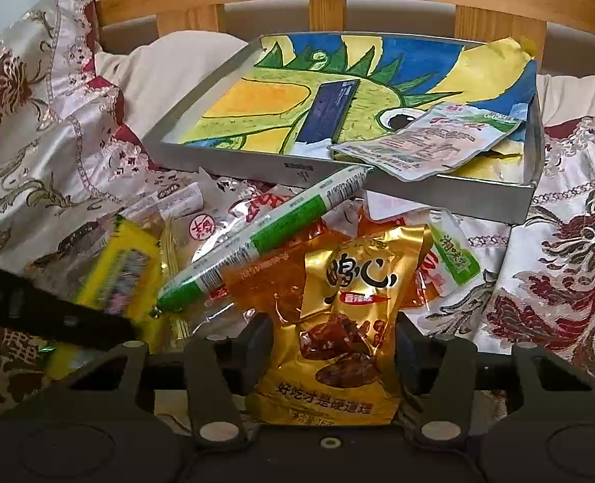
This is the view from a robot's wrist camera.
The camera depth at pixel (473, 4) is 13.8 inches.
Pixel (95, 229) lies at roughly 9.9 inches from the camera.
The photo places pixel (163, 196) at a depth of 10.3 inches.
